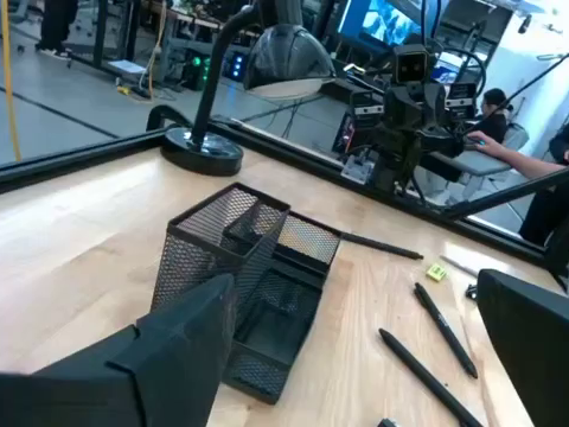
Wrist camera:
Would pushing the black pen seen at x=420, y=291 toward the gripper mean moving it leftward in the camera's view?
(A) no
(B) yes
B
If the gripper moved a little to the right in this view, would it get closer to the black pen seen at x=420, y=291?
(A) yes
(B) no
A
